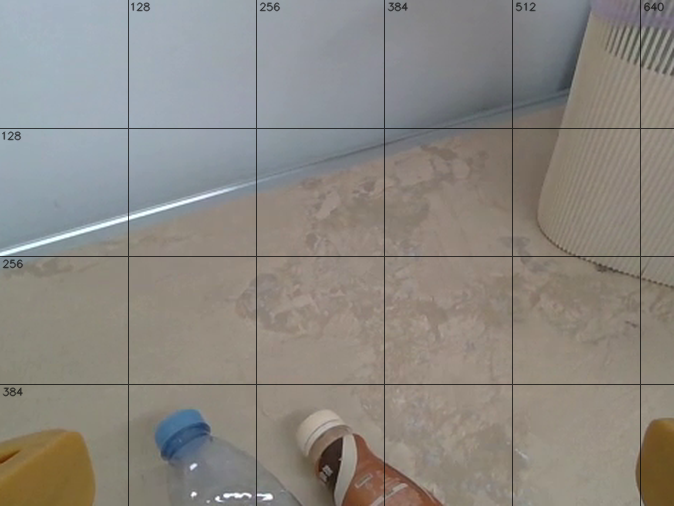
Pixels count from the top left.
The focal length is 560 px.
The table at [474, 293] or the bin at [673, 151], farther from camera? table
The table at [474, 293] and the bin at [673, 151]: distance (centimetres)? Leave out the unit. 19.8
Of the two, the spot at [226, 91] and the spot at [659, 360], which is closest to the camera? spot at [659, 360]
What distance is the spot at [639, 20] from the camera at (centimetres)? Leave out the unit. 37.2
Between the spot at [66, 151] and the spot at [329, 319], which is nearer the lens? spot at [329, 319]
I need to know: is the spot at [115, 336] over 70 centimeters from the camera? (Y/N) N
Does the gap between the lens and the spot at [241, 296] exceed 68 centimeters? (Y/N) N
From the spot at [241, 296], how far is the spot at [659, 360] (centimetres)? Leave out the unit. 35.8
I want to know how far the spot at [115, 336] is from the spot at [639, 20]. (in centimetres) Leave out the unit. 45.1
